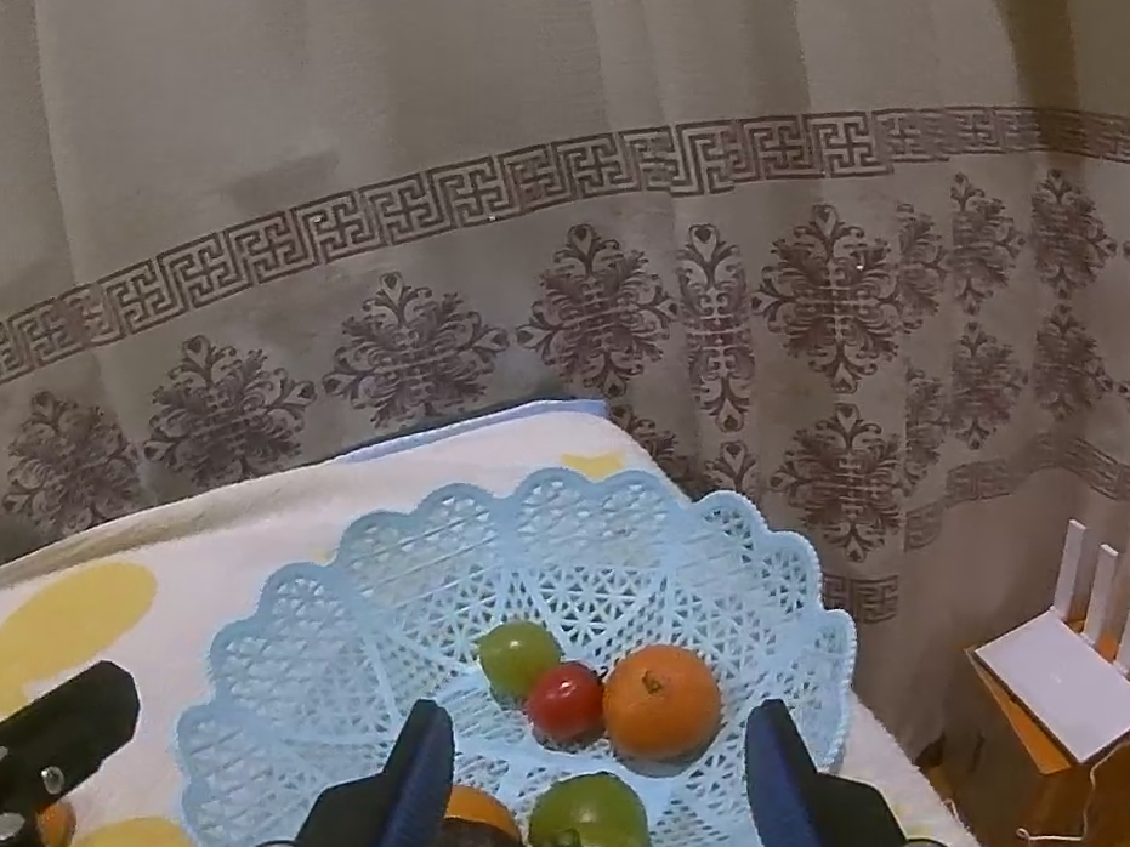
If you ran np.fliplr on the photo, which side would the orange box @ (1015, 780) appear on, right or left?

left

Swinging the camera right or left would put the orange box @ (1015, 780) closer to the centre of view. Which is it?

right

